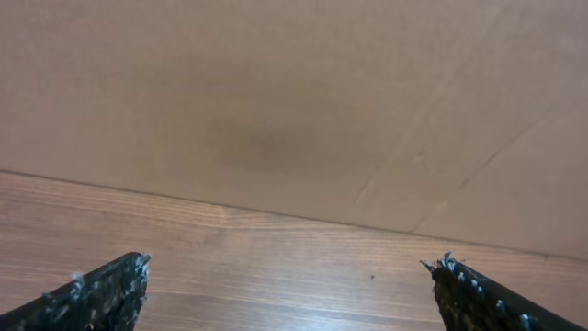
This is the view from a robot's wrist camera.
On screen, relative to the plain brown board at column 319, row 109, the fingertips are lower.
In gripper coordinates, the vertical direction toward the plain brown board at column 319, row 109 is down.
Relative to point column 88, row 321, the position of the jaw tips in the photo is higher.
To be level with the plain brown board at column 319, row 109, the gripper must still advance 29.6 cm.
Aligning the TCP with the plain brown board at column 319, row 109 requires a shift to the right.
